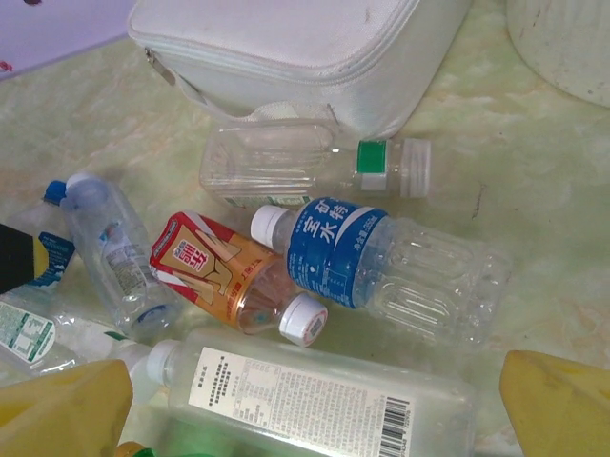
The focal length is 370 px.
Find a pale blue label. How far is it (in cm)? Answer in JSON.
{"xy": [334, 228], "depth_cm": 21.7}
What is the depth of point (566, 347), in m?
0.21
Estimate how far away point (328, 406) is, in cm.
18.7
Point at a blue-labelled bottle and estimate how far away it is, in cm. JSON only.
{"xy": [433, 281], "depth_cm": 19.3}
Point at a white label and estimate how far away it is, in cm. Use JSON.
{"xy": [329, 416], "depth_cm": 18.5}
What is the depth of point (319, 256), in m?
0.22
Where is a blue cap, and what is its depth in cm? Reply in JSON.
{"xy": [55, 190], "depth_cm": 36.4}
